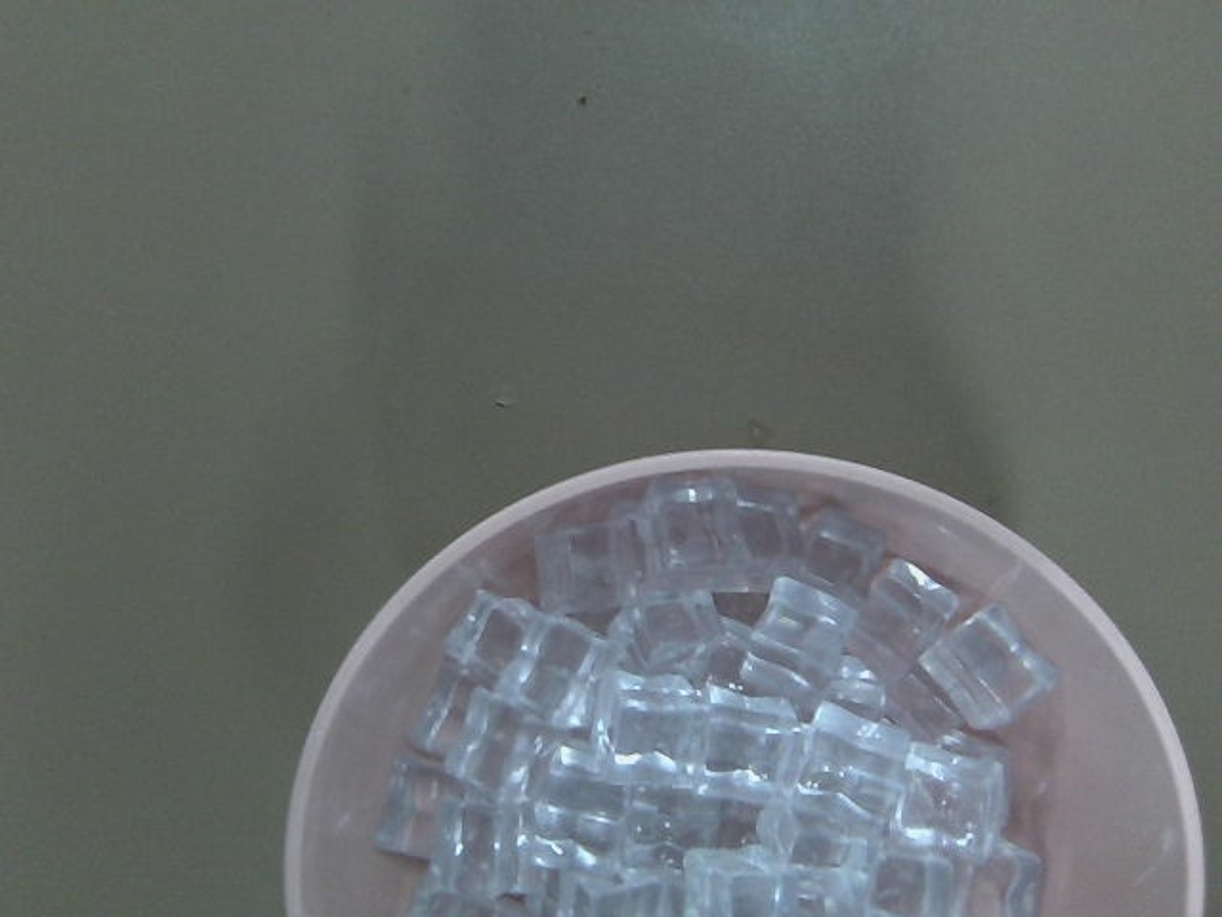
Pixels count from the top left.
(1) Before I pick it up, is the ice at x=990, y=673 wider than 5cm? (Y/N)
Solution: N
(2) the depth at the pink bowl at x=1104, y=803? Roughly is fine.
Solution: 21cm
